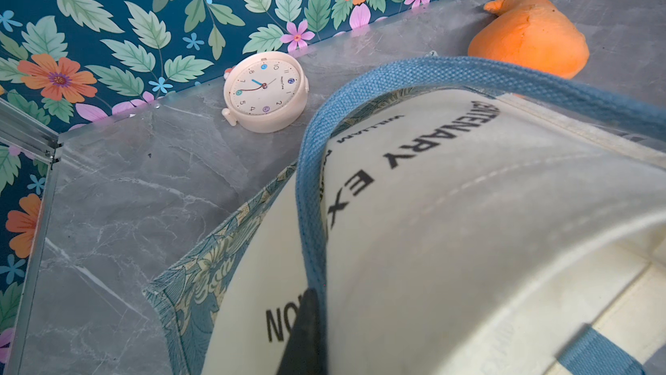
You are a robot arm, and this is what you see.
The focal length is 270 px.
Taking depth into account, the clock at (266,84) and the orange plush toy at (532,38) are 35.4 cm apart.
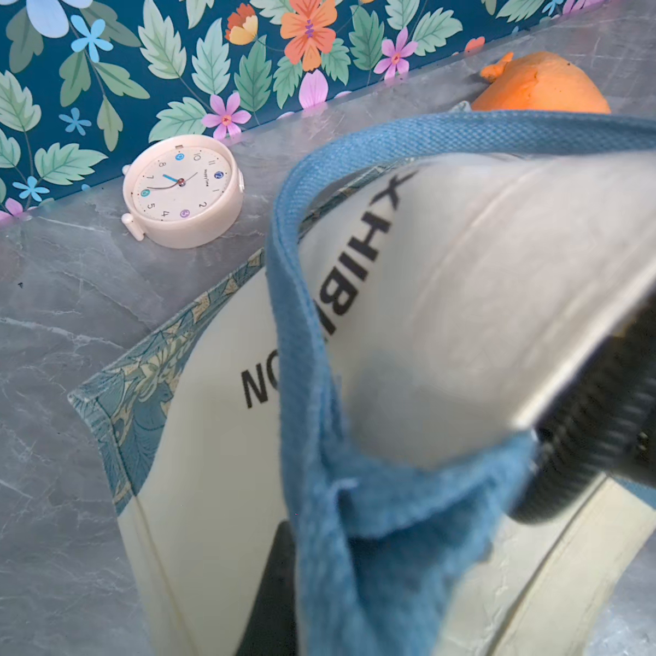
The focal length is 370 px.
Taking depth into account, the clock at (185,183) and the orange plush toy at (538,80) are 35.6 cm apart.
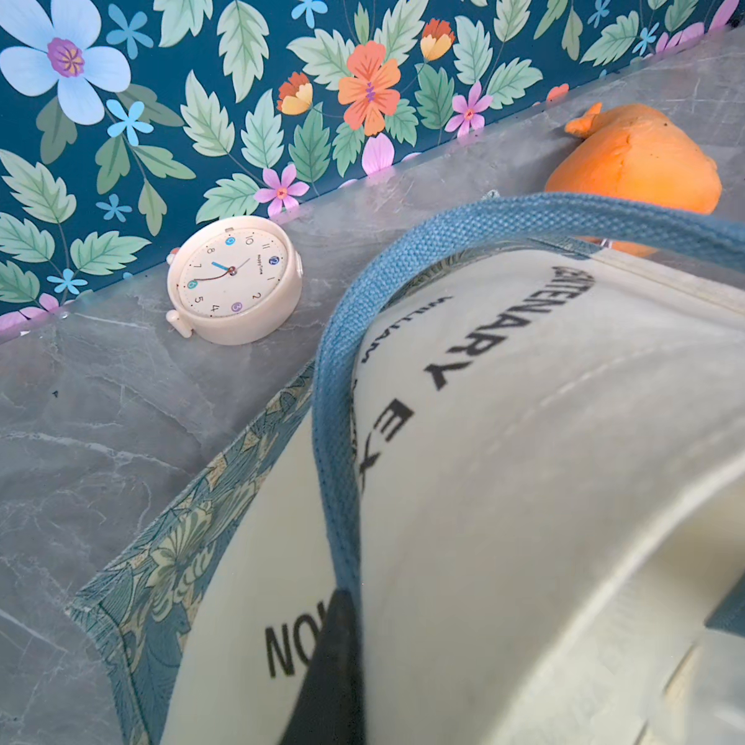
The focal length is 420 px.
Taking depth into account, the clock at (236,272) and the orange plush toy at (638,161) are 35.4 cm apart.
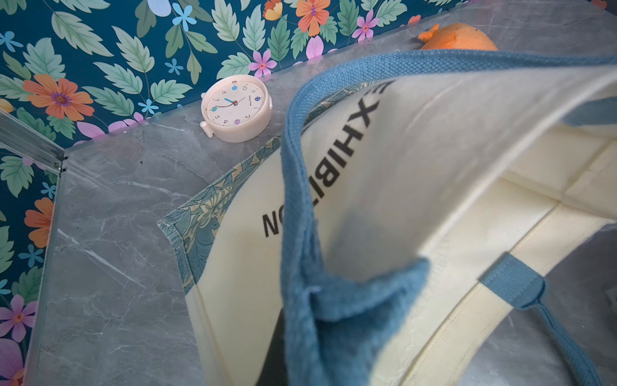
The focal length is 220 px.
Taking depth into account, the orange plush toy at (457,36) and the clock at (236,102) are 36.3 cm apart.
